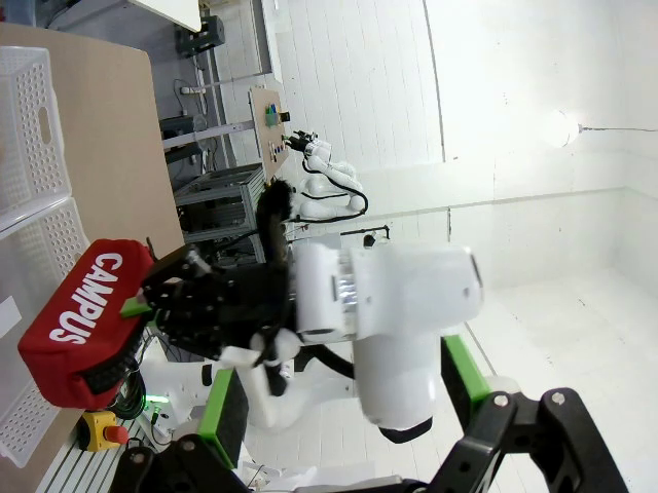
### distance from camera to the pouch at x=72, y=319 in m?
0.29 m.

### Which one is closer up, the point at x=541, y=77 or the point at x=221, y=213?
The point at x=221, y=213.

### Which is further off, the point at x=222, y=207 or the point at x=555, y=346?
The point at x=555, y=346.

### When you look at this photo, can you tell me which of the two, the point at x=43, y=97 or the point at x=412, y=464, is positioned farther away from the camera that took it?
The point at x=412, y=464.

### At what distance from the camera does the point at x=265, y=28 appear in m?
2.96 m.

